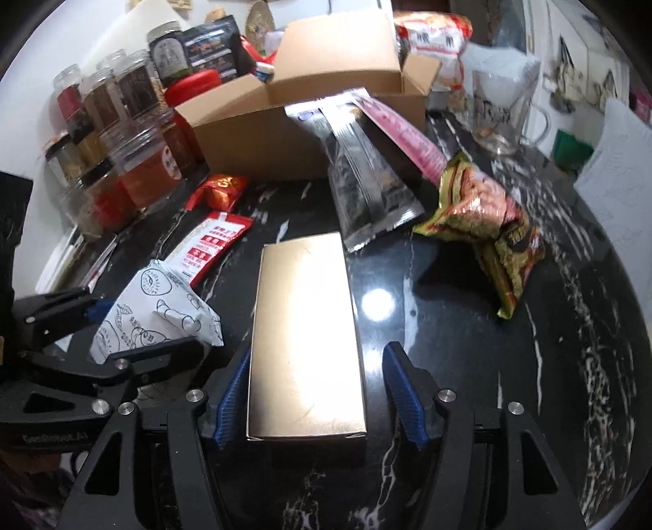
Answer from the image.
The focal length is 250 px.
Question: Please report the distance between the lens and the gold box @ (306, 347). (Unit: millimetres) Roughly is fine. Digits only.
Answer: 96

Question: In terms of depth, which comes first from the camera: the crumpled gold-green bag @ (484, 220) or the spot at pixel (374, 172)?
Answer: crumpled gold-green bag @ (484, 220)

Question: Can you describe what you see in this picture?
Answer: My black gripper jaws are on either side of a shiny gold box on a dark marbled surface, with snack packets, an open cardboard box and spice jars around it.

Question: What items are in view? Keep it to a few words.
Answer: Gold box, cardboard box, packets, jars, glass mug

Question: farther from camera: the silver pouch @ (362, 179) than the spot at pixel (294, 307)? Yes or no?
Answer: Yes.

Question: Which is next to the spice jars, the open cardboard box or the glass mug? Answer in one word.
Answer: Box

